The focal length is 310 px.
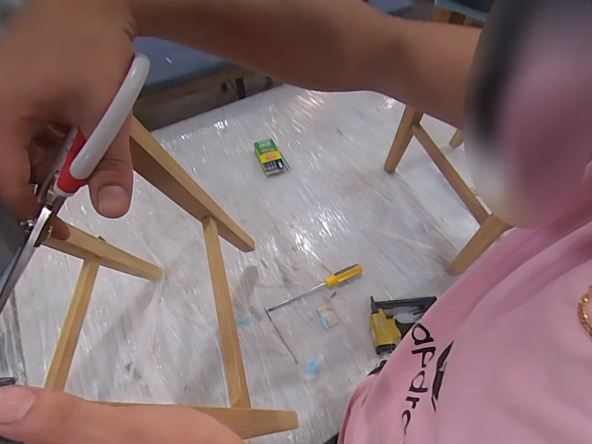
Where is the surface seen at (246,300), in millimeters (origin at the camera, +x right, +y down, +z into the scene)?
(-138, 220, 849)

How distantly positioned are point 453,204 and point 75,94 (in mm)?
1100

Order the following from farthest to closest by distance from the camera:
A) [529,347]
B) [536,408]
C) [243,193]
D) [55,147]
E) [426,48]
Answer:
1. [243,193]
2. [426,48]
3. [55,147]
4. [529,347]
5. [536,408]

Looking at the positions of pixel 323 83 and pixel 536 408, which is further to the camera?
pixel 323 83

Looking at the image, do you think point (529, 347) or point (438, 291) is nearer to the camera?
point (529, 347)

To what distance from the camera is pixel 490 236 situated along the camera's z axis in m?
0.706

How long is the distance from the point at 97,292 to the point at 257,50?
87.7 cm

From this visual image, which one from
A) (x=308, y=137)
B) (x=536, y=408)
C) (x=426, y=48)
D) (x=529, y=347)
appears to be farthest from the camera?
(x=308, y=137)

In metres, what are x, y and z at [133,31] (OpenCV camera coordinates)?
(-0.098, -0.115, 0.184)

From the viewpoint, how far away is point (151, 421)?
17.4 centimetres

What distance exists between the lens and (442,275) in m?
0.890

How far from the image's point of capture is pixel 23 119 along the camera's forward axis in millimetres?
162

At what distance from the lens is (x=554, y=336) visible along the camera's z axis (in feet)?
0.589

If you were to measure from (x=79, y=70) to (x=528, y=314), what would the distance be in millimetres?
306

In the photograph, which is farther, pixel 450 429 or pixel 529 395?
pixel 450 429

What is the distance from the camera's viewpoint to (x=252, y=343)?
2.580ft

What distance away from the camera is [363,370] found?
0.758m

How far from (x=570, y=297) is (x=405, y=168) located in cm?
100.6

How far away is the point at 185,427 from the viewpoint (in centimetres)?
18.6

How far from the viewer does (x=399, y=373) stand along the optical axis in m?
0.354

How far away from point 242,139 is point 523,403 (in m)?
1.146

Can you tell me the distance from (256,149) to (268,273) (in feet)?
1.579

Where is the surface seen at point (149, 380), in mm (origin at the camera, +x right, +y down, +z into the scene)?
(-348, 377, 725)
